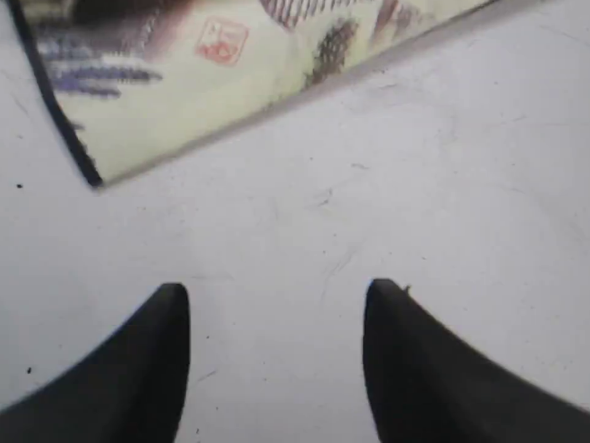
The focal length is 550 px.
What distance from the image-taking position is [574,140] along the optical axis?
0.213 m

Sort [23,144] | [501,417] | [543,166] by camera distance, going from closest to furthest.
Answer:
1. [501,417]
2. [23,144]
3. [543,166]

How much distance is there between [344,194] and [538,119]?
0.079 meters

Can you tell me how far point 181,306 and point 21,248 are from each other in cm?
9.9

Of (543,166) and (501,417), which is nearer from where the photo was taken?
(501,417)

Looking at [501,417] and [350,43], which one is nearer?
[501,417]

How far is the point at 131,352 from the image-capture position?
0.085 meters

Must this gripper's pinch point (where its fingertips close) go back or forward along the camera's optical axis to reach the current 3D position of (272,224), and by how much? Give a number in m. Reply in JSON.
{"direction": "forward", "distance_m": 0.073}

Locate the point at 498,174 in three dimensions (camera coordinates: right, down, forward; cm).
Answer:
(7.6, -1.8, 20.9)

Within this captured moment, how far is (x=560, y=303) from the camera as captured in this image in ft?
0.736

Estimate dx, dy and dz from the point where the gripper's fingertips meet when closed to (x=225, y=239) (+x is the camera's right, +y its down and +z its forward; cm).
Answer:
(-2.1, -2.1, 7.0)

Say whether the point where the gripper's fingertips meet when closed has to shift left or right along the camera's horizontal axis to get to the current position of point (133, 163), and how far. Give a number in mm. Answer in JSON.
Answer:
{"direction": "left", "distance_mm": 50}

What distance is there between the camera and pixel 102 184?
0.179 m

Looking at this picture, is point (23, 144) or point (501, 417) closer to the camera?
point (501, 417)

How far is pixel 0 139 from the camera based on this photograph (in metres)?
0.170

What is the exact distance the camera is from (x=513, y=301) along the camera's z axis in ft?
0.720

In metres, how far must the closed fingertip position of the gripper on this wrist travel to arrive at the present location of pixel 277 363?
0.085

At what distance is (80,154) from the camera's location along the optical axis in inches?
6.91

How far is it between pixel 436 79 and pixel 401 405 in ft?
0.435

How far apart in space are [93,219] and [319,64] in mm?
92

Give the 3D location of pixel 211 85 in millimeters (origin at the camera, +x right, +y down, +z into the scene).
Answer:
(-28, -45, 181)

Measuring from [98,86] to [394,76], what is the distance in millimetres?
100

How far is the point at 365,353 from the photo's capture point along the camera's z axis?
0.121 m

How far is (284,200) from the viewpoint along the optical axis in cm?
19.3

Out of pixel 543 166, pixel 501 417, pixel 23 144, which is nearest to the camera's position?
pixel 501 417

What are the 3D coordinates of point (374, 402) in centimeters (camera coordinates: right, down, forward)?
(1.6, 3.7, 11.5)

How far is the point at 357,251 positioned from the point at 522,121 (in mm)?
78
